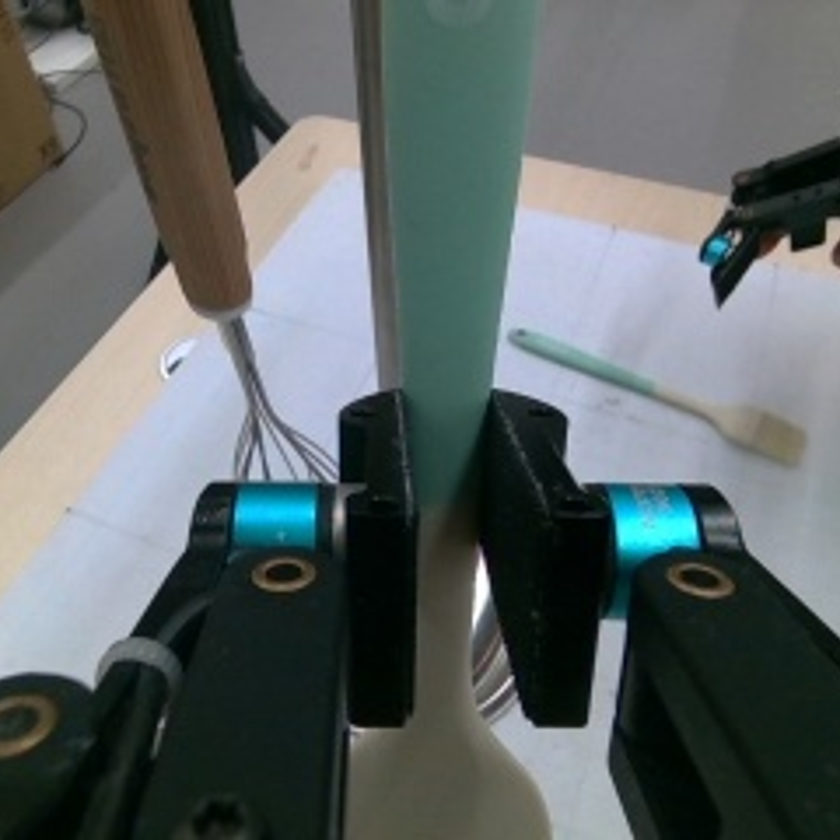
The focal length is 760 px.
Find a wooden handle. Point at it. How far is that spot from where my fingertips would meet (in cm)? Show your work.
Where the fingertips would meet: at (436, 470), depth ≈ 11.4 cm
Wooden handle: at (173, 166), depth ≈ 14.9 cm
Forward = object depth - fingertip depth = 14.9 - 11.4 = 3.5 cm
Right of the fingertips ≈ -4.8 cm
Down from the fingertips ≈ -5.7 cm
Straight-line distance = sqrt(forward^2 + right^2 + down^2) = sqrt(3.5^2 + (-4.8)^2 + (-5.7)^2) = 8.2 cm
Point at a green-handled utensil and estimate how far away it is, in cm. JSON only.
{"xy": [750, 428], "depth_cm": 48.8}
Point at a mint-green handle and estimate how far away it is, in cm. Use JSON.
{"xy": [526, 341], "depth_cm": 54.5}
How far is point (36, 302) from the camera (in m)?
1.520
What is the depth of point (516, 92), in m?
0.081
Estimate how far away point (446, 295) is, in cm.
8.7
